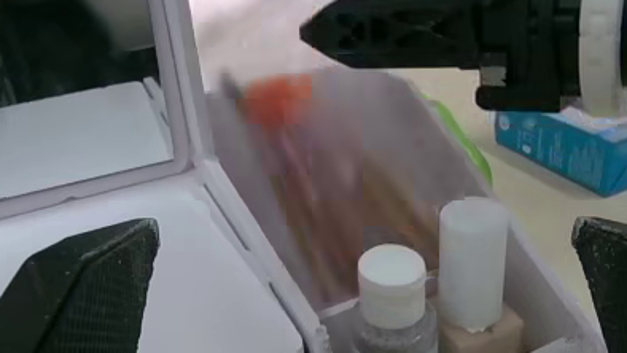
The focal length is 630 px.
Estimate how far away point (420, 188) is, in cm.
31.0
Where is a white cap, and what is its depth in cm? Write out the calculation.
Location: (392, 271)
Endpoints: (392, 245), (392, 328)
Size in the image = 328 - 245 = 83 px
Physical size ≈ 2.8 cm
Distance from the camera = focal length * physical size / size in the image = 630 * 2.8 / 83 = 21.3 cm
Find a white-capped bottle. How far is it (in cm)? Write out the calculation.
Location: (395, 326)
Endpoints: (355, 334), (436, 334)
Size in the image = 436 - 355 = 81 px
Physical size ≈ 2.8 cm
Distance from the camera = focal length * physical size / size in the image = 630 * 2.8 / 81 = 21.8 cm
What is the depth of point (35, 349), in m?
0.063
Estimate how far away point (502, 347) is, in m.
0.240
